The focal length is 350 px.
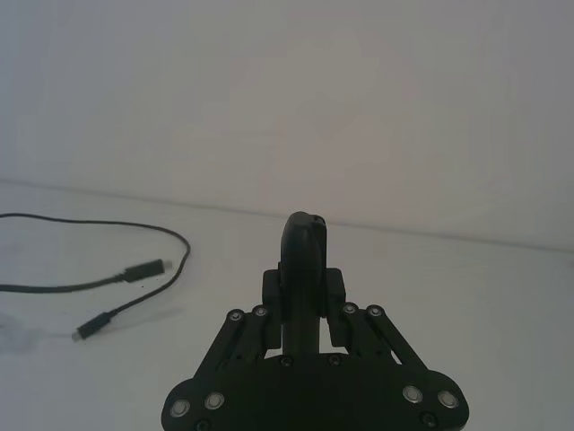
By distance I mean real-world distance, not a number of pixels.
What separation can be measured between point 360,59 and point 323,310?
0.401 meters

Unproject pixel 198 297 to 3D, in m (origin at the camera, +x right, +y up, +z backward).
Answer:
(-0.095, -0.087, -0.372)

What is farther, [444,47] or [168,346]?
[444,47]

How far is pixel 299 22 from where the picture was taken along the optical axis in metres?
0.460

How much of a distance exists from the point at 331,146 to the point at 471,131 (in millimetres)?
190

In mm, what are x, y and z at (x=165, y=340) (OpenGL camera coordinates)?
(-112, -114, -318)

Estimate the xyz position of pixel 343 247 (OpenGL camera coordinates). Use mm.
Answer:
(73, -43, -474)

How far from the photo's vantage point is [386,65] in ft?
1.509

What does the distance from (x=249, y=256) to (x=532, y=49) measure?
419 millimetres

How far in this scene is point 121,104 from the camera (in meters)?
0.574

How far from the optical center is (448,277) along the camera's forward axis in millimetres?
419

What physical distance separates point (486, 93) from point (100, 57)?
0.562 meters

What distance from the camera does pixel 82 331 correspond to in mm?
324

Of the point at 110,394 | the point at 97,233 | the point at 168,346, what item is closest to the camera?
the point at 110,394

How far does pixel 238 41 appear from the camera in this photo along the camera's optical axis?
0.488 metres

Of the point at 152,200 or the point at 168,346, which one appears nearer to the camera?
the point at 168,346

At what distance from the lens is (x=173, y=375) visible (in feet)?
0.931

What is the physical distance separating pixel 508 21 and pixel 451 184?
0.681ft

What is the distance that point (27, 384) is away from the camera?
279 millimetres

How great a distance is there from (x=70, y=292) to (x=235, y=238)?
0.204 metres

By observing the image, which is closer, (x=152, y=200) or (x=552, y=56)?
(x=552, y=56)

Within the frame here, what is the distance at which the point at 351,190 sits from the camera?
1.812 feet

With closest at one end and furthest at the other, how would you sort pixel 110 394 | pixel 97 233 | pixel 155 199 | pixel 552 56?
pixel 110 394 < pixel 552 56 < pixel 97 233 < pixel 155 199
